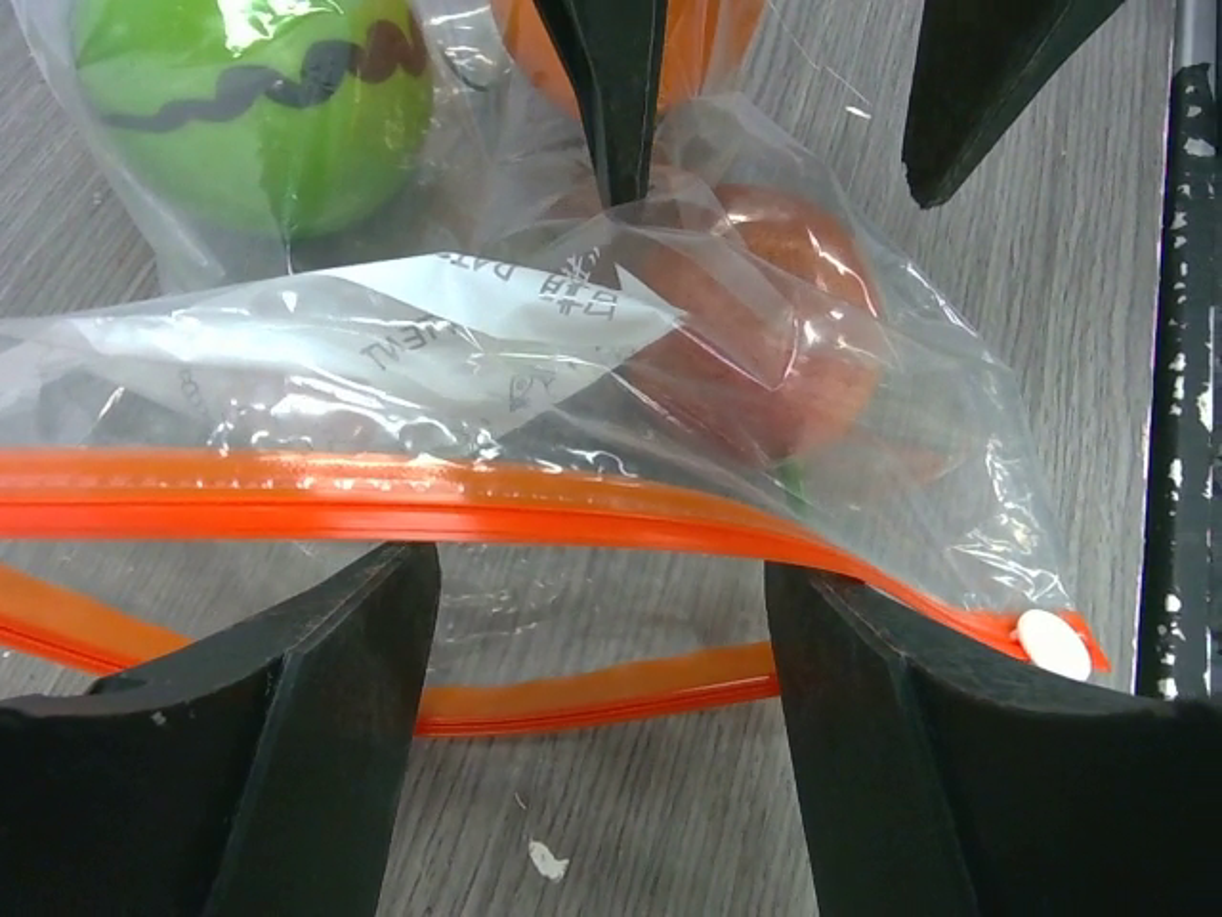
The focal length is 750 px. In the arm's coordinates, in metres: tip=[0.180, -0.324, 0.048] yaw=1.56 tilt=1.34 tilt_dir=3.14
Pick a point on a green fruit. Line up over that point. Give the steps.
Green fruit: at (273, 115)
Where the gripper would land: (605, 594)
Error right in the image ≈ -0.074 m
Error up in the image ≈ 0.093 m
Image right, in the arm's axes = (cos(yaw), sin(yaw)) = (cos(1.56), sin(1.56)) = (0.011, 1.000)
Image up, in the arm's axes = (-sin(yaw), cos(yaw)) = (-1.000, 0.011)
Move = error right × image right + error up × image up = -0.074 × (0.011, 1.000) + 0.093 × (-1.000, 0.011) = (-0.094, -0.073) m
New position = tip + move = (0.180, -0.324) + (-0.094, -0.073) = (0.086, -0.397) m
Length of the move = √((-0.094)² + (-0.073)²) = 0.119 m
Lined up to begin with (within 0.02 m)? 0.119 ≥ 0.02, so no
